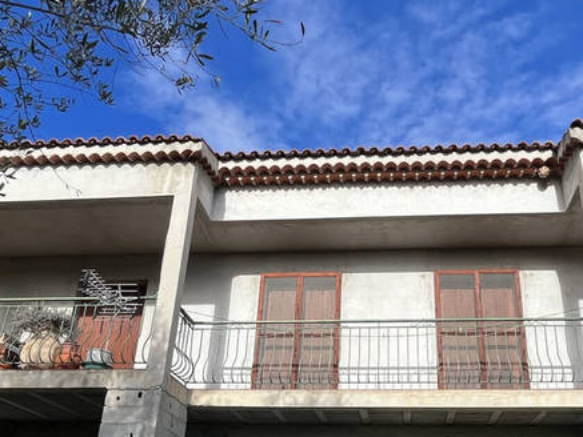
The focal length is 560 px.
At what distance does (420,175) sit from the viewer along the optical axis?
875 centimetres

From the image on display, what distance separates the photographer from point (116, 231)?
9.72m

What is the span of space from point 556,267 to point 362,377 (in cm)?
376

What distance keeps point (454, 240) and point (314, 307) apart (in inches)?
102

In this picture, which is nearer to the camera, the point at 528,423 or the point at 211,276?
the point at 528,423

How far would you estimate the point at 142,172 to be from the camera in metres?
8.86

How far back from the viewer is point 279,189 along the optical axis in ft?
30.3

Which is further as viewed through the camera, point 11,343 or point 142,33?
point 11,343

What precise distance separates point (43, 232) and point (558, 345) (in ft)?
28.3

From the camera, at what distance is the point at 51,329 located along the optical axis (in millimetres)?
8809

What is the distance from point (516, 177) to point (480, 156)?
2.60 feet

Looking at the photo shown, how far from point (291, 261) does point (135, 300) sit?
267 cm

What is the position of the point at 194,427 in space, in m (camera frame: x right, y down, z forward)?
(-1.52, 3.31, 8.49)

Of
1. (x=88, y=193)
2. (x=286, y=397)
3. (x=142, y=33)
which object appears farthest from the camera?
(x=88, y=193)

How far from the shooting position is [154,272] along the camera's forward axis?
405 inches

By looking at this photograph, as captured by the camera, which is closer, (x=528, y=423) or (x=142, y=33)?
(x=142, y=33)

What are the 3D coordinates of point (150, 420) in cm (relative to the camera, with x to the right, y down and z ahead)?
(-174, 254, 678)

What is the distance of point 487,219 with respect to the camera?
849cm

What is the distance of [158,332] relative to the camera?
7424 mm

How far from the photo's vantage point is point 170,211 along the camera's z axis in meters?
8.94

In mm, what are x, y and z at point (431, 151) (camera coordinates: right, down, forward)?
(2313, -1011, 9263)

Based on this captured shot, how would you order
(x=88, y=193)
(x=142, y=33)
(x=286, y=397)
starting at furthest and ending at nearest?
1. (x=88, y=193)
2. (x=286, y=397)
3. (x=142, y=33)

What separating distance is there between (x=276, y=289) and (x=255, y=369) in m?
1.49
